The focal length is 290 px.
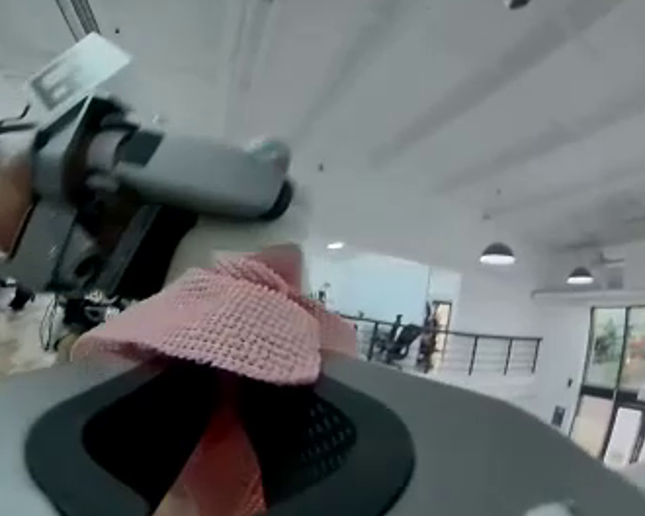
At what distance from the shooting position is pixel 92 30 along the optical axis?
1.379 m

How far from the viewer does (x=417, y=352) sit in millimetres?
5864

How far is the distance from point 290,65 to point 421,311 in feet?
16.180

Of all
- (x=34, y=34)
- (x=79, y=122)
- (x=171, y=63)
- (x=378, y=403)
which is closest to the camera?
(x=378, y=403)

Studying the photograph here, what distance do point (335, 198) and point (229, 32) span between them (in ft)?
10.188

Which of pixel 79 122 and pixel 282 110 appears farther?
pixel 282 110

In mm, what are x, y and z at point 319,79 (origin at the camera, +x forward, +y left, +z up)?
(2959, -60, 1967)

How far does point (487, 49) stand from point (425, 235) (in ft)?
11.222

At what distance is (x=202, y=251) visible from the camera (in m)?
0.121

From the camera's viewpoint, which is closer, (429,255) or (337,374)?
(337,374)

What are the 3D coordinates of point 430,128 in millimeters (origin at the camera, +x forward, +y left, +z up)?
(3722, -1499, 1624)

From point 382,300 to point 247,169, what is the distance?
590.2cm

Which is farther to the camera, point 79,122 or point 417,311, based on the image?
point 417,311

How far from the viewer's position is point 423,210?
533.7cm

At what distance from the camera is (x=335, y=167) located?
4721 millimetres

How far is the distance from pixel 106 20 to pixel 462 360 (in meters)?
7.603

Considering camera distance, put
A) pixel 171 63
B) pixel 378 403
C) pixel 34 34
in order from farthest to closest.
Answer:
pixel 171 63
pixel 34 34
pixel 378 403

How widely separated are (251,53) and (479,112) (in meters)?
2.750

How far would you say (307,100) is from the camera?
132.14 inches

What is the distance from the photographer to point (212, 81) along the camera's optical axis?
2.915 m

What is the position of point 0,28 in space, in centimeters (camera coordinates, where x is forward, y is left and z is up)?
(123.4, 321.0, 230.9)

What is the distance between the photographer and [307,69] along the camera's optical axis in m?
2.810

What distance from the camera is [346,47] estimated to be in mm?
2498
